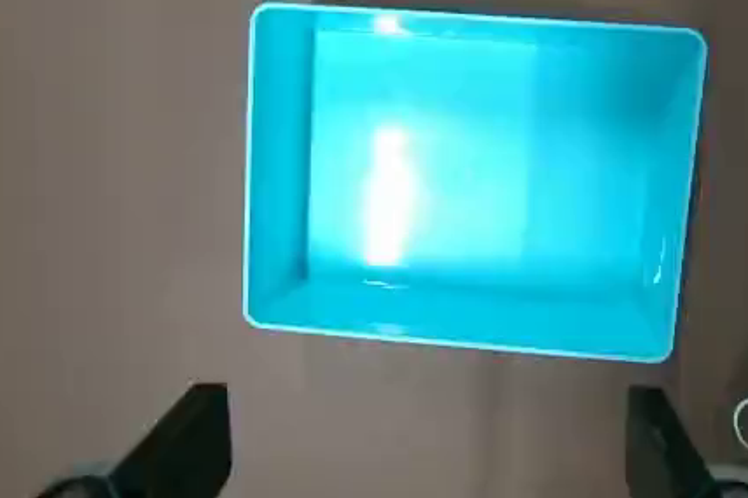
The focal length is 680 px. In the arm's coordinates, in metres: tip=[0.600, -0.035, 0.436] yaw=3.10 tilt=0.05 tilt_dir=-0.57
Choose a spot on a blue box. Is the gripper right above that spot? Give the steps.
Blue box: pixel (467, 329)
Going straight down, the gripper lands at: (489, 184)
Error right in the picture ≈ -0.015 m
Error up in the picture ≈ -0.105 m
Picture right, in the arm's axes = (cos(yaw), sin(yaw)) = (cos(3.10), sin(3.10)) = (-0.999, 0.042)
Picture up, in the arm's axes = (-sin(yaw), cos(yaw)) = (-0.042, -0.999)
Move = error right × picture right + error up × picture up = -0.015 × (-0.999, 0.042) + (-0.105) × (-0.042, -0.999) = (0.019, 0.104) m
Goal = tip + move = (0.600, -0.035) + (0.019, 0.104) = (0.619, 0.069) m
Length of the move = √(0.019² + 0.104²) = 0.106 m
Lined up (within 0.02 m)? 0.106 ≥ 0.02, so no
